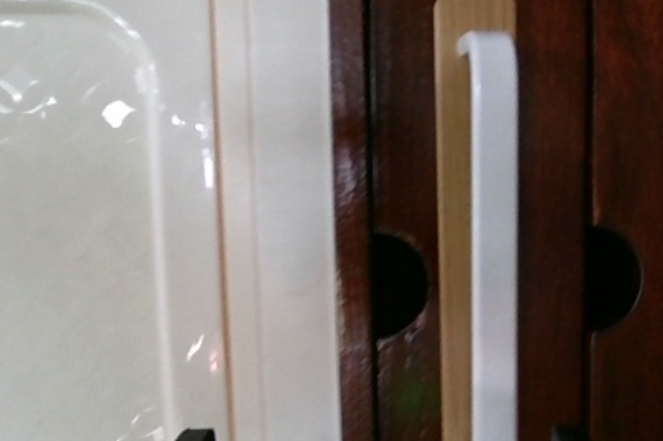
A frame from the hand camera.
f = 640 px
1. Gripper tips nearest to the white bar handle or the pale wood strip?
the white bar handle
